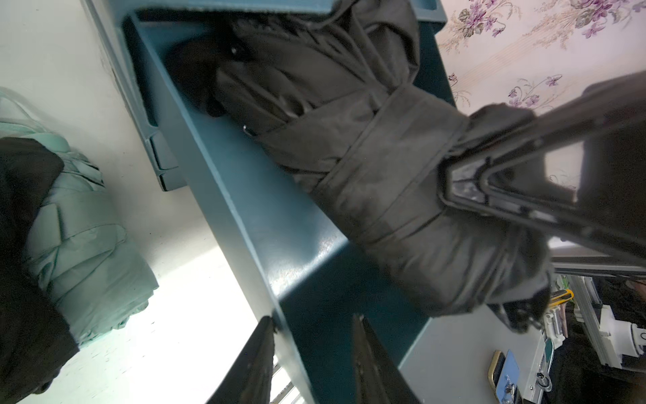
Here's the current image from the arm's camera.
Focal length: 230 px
gripper approach distance the mint-green umbrella at pixel (86, 227):
3.3 in
the mint-green umbrella at pixel (86, 227) lateral offset from the gripper axis:
left 7.0 in
